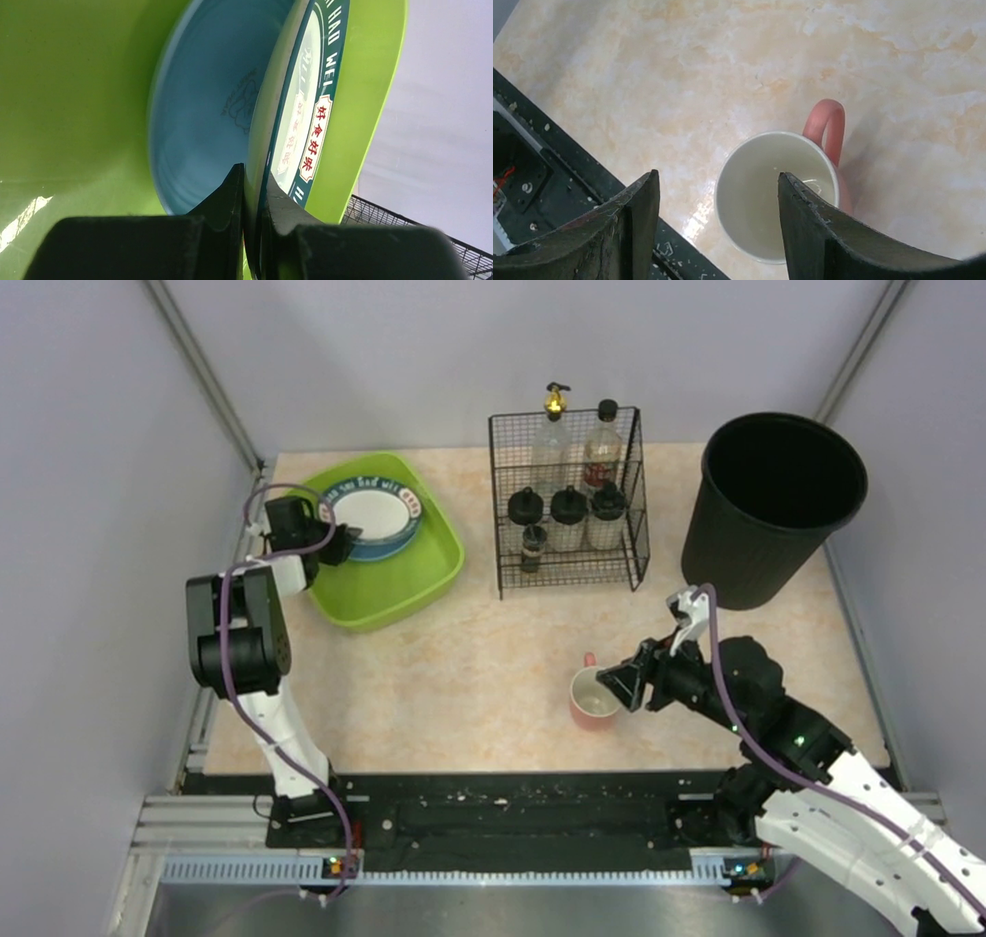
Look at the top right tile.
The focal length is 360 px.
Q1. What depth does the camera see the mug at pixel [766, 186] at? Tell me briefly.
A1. Roughly 27.2 cm.

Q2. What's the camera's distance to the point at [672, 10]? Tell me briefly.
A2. Roughly 44.8 cm.

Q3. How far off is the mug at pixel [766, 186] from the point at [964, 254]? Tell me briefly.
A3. Around 14.8 cm, point to point.

